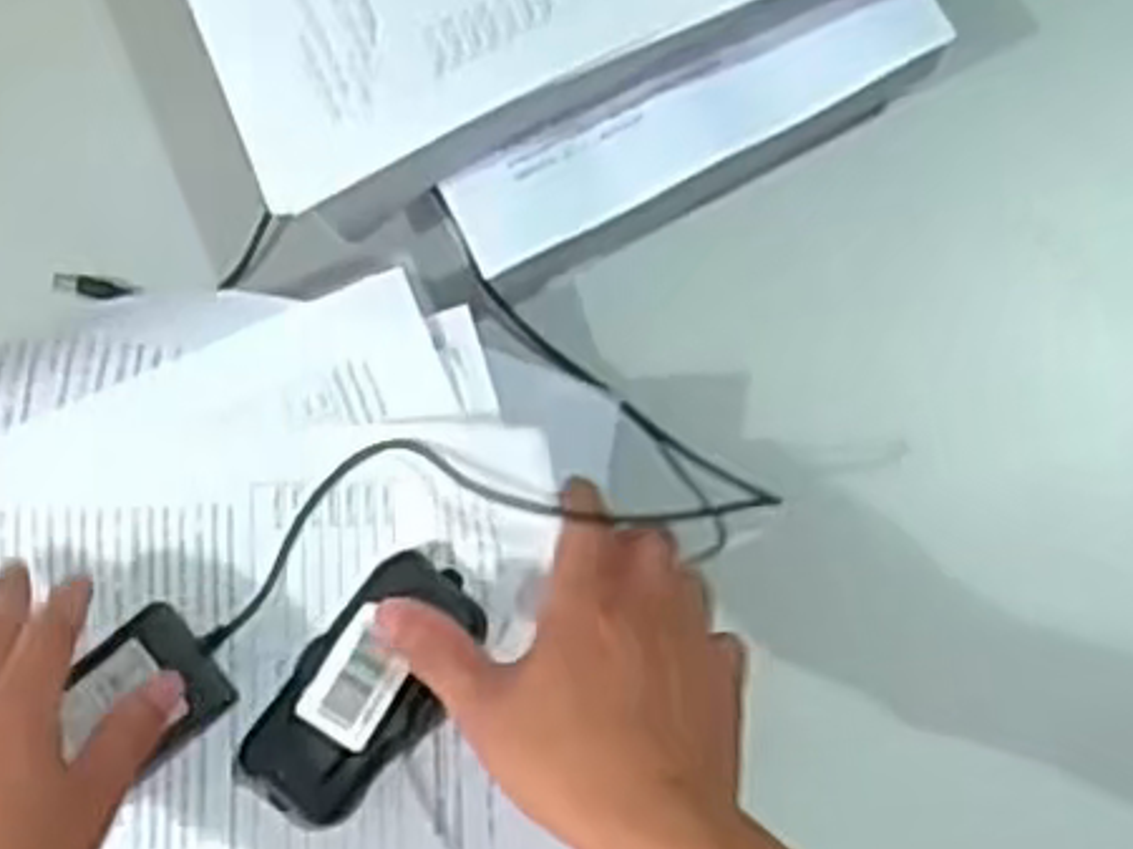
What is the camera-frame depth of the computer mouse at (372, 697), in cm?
61.7
